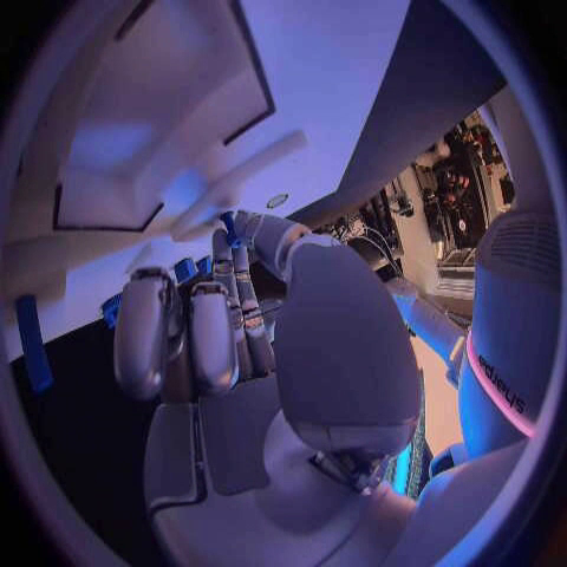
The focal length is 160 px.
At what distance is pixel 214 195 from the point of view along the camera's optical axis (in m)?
0.091

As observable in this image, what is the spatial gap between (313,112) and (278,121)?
0.068ft

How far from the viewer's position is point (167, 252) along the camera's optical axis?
0.126m

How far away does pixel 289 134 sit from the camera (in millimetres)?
74

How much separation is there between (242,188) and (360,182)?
0.783 ft

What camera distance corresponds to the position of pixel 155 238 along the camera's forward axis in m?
0.096

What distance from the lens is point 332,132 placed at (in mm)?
86

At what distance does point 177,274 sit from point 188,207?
0.093 meters

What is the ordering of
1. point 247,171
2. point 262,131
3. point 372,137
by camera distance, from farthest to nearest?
point 372,137, point 247,171, point 262,131

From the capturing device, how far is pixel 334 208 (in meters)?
0.365

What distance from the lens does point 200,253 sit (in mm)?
178

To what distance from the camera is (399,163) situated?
203 millimetres

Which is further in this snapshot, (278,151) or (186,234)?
(186,234)

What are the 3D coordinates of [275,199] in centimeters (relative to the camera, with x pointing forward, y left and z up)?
(14.5, 0.4, 6.4)

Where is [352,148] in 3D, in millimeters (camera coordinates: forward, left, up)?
(118, -67, 99)

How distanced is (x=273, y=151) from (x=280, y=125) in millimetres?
16

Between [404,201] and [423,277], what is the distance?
1.588 m

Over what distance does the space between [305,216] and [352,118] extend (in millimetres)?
237

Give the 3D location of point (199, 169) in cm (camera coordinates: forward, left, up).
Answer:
(6.7, 4.1, 4.6)

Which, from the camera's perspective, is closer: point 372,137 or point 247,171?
point 247,171

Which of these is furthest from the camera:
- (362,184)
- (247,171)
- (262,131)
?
(362,184)

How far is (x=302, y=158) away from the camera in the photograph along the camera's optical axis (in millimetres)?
103

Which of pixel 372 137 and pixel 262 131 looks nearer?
pixel 262 131
